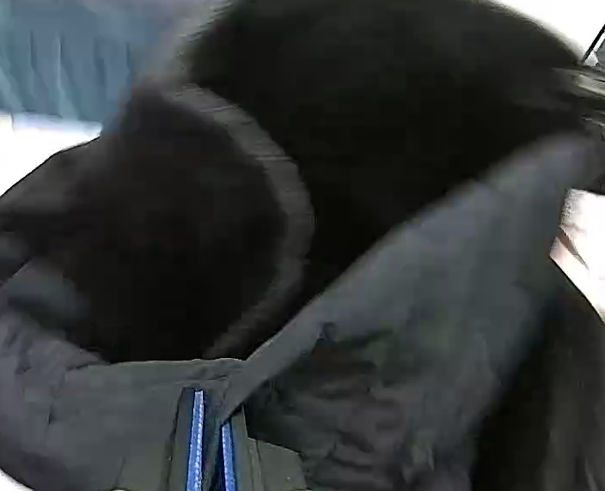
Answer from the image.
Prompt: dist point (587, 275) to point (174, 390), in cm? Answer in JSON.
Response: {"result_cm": 72.8}

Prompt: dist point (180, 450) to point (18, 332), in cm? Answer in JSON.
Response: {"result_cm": 6.1}

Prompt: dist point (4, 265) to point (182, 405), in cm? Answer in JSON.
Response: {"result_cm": 6.7}

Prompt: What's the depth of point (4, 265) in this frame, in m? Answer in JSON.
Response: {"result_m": 0.128}

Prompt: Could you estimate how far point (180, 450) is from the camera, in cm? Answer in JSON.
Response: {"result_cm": 8.8}

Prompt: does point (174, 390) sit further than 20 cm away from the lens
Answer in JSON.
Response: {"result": false}

